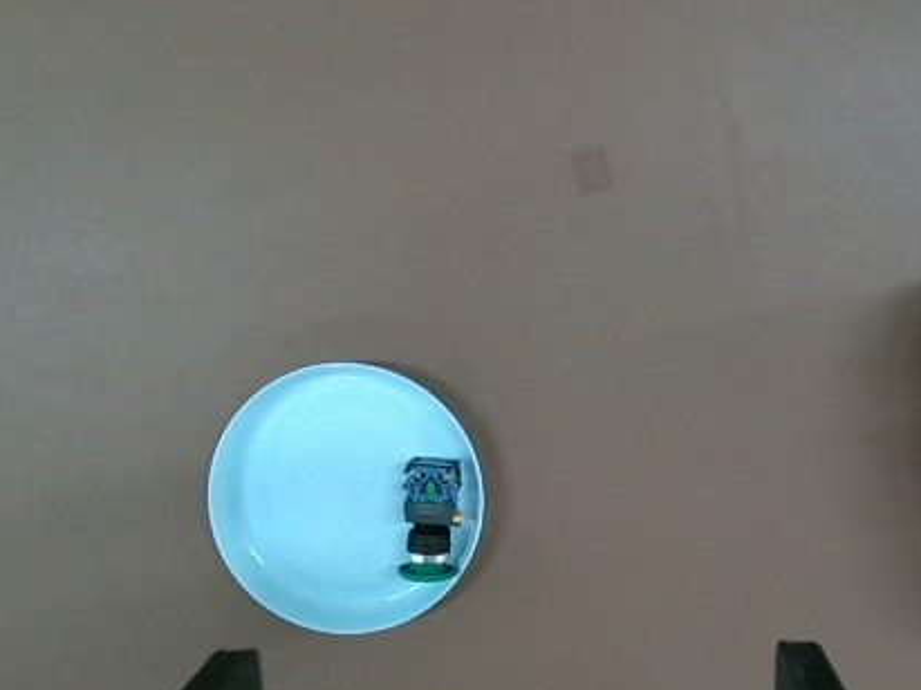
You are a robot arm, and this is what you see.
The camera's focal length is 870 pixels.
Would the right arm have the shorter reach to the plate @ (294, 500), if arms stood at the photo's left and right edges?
no
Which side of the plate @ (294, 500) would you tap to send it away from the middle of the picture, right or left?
right
